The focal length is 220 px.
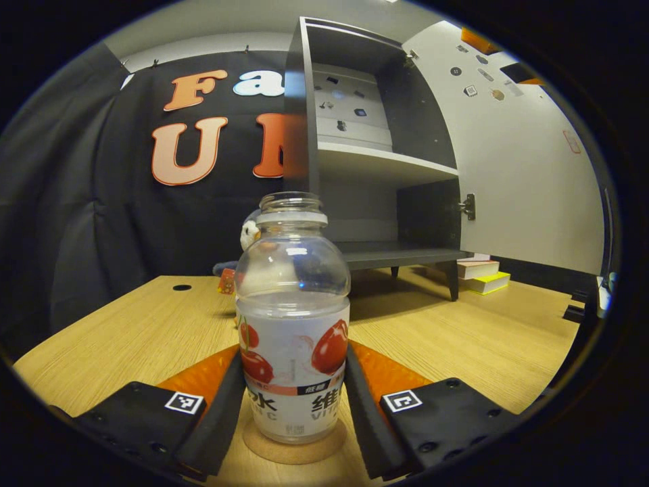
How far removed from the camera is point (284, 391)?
86mm

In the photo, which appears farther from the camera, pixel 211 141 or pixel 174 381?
pixel 211 141

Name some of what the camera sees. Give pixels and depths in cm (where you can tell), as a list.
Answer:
- dark cabinet (389,163): 36.0 cm
- round cork coaster (293,451)
- table (130,331): 22.5 cm

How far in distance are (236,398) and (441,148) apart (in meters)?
0.62

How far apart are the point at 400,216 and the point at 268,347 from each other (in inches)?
24.18

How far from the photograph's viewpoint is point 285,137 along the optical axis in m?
0.57

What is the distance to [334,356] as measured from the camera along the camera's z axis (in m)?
0.10

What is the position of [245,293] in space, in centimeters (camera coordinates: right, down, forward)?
(-3.7, 2.8, 9.6)

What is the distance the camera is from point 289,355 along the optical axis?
8.6 cm

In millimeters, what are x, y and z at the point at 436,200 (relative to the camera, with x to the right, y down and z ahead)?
(281, -119, 478)

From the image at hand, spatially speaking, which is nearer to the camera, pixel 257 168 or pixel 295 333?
pixel 295 333

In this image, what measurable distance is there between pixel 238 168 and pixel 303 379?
2.413 ft

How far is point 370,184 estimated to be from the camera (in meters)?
0.58

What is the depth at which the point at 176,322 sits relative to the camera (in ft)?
0.99

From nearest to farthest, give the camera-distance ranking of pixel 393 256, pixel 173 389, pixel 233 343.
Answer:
pixel 173 389 → pixel 233 343 → pixel 393 256

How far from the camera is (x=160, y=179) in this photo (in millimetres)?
578

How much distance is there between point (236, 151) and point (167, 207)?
13.36 inches

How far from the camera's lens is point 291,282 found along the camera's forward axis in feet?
0.31
